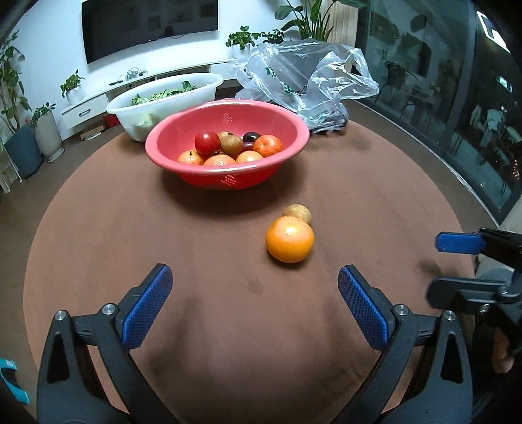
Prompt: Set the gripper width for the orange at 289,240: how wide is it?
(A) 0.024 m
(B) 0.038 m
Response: (B) 0.038 m

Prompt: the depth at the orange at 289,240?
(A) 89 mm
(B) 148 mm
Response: (B) 148 mm

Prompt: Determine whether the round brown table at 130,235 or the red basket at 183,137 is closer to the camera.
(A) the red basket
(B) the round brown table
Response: (B) the round brown table

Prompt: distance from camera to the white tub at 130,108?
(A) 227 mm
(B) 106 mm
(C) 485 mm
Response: (A) 227 mm

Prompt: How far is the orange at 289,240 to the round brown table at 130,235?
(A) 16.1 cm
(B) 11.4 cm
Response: (A) 16.1 cm

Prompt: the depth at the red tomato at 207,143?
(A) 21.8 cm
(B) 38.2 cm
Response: (A) 21.8 cm

